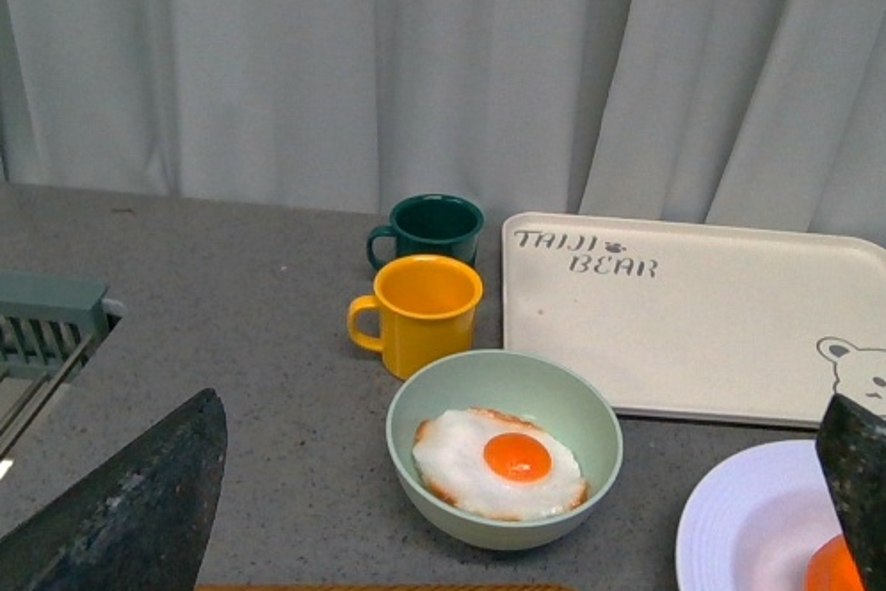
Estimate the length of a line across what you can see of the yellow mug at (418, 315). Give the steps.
Physical span: about 9.2 cm
Opposite edges: (382, 359), (462, 263)
Span in pixels = sqrt((462 - 382)^2 + (359 - 263)^2) = 125 px
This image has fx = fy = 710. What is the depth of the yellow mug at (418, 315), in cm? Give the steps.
Depth = focal length * physical span / span in pixels = 710 * 9.2 / 125 = 52.3 cm
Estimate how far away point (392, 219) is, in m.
0.587
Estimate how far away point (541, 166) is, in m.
0.691
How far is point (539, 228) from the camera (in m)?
0.716
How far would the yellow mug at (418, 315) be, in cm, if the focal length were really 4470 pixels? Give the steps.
Depth = focal length * physical span / span in pixels = 4470 * 9.2 / 125 = 329.0 cm
